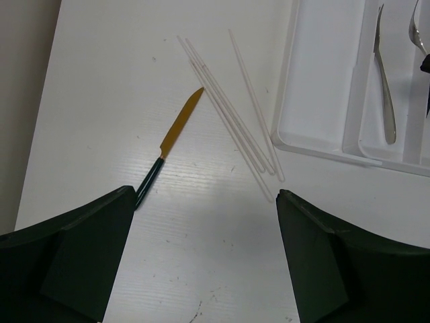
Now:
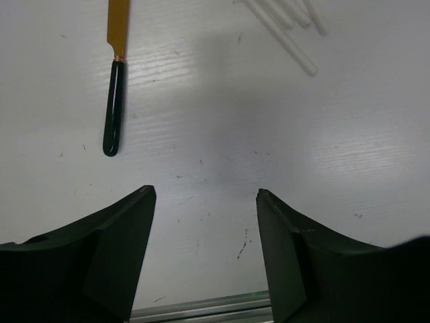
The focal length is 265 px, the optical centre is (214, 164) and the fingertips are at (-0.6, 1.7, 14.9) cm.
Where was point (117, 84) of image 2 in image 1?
[155, 170]
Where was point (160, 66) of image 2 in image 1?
[183, 169]
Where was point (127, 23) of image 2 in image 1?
[174, 141]
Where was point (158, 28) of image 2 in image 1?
[190, 149]
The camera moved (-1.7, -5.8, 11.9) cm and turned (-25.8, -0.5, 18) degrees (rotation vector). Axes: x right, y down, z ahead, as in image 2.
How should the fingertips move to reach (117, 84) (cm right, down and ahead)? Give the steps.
In image 1: (155, 170)
Lens distortion: small
Corrected for the turn = (155, 170) rotated by (25.8, 0.5, -18) degrees = (138, 66)
Shift in x = 138 - 117 = 21 px
Pixels from centre = 138 - 214 = -76 px
Depth = (focal length · move right - pixels from centre · move ahead) / shift = (265 · (-1.7) - (-76) · 11.9) / 21 = (-450.5 - (-904.4)) / 21 = 453.9 / 21 = 21.6 cm
Right of the camera = (x - centre x) · depth / focal length = (117 - 214) · 21.6 / 265 = -7.9 cm
Down from the camera = (y - centre y) · depth / focal length = (84 - 164) · 21.6 / 265 = -6.5 cm
From the fingertips = (right, down, depth) - fingertips = (-7.9, -6.5, 21.6) - (-0.6, 1.7, 14.9) = (-7.3, -8.2, 6.7) cm
Would closing now pinch that exact spot? no
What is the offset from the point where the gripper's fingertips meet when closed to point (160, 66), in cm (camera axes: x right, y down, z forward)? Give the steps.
In image 1: (183, 169)
Lens distortion: small
Corrected for the turn = (183, 169) rotated by (25.8, 0.5, -18) degrees = (166, 55)
Shift in y = 55 - 66 = -11 px
Pixels from centre = 55 - 164 = -109 px
Depth = (focal length · move down - pixels from centre · move ahead) / shift = (265 · (-5.8) - (-109) · 11.9) / (-11) = (-1537 - (-1297.1)) / (-11) = -239.9 / (-11) = 21.8 cm
Right of the camera = (x - centre x) · depth / focal length = (160 - 214) · 21.8 / 265 = -4.4 cm
Down from the camera = (y - centre y) · depth / focal length = (66 - 164) · 21.8 / 265 = -8.1 cm
From the fingertips = (right, down, depth) - fingertips = (-4.4, -8.1, 21.8) - (-0.6, 1.7, 14.9) = (-3.8, -9.8, 6.9) cm
Would closing now pinch that exact spot? no
